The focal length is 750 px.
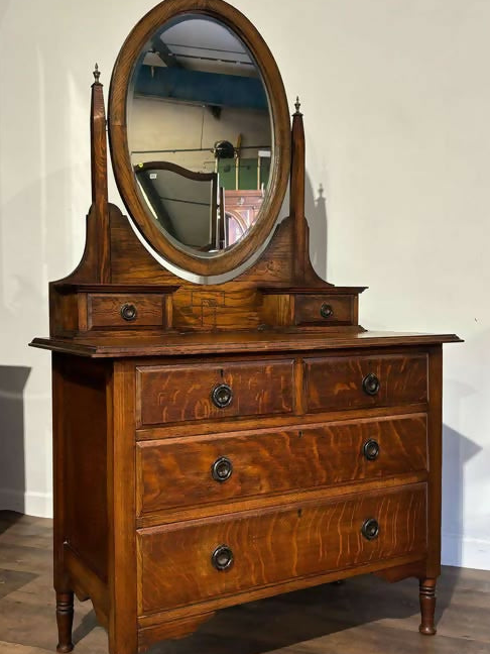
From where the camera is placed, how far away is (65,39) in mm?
3414

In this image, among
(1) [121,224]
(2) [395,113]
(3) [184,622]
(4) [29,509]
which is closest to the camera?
(3) [184,622]

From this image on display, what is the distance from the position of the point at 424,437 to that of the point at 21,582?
1566 mm

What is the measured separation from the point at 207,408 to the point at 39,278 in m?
1.92

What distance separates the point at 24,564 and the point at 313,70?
228cm

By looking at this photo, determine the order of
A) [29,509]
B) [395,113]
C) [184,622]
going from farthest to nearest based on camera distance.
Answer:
[29,509], [395,113], [184,622]

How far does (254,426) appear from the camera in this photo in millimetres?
1935

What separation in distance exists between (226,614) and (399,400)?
3.06 ft

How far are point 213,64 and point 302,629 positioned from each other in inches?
71.6

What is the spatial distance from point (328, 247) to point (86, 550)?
1619 millimetres

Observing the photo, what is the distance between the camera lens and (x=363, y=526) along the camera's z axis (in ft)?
6.96

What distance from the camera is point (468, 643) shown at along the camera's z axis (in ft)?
7.34

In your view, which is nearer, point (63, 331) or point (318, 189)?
point (63, 331)

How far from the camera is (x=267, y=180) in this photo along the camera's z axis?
2.50 metres

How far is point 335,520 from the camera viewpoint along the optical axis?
2071mm

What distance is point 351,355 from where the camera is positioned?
6.83ft

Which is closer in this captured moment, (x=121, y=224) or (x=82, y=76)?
(x=121, y=224)

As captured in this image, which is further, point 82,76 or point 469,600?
point 82,76

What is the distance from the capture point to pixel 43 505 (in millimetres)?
3535

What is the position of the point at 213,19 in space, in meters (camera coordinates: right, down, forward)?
(-0.10, -0.98, 2.42)

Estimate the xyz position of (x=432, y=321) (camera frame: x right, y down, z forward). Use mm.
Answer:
(738, -21, 2958)

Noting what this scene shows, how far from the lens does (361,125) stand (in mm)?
3007

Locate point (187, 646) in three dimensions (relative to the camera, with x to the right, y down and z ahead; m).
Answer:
(-0.17, 0.95, 2.22)
